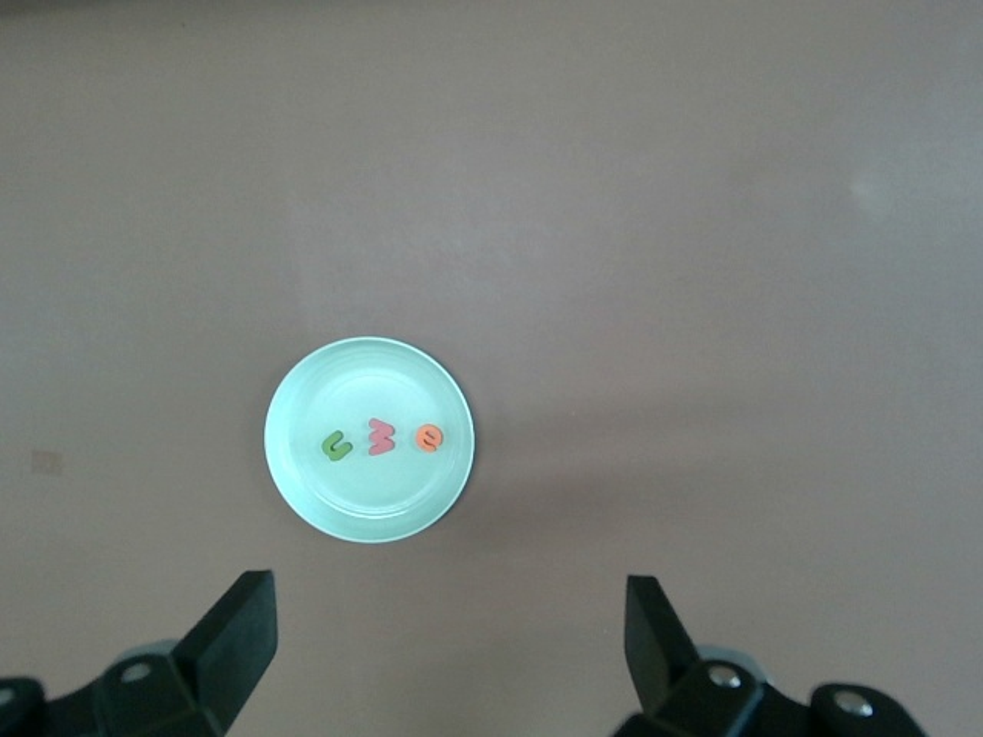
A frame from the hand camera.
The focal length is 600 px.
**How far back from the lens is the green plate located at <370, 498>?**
About 58.5cm.

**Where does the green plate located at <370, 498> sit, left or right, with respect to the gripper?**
Left.

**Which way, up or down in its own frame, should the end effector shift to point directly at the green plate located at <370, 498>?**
Down.

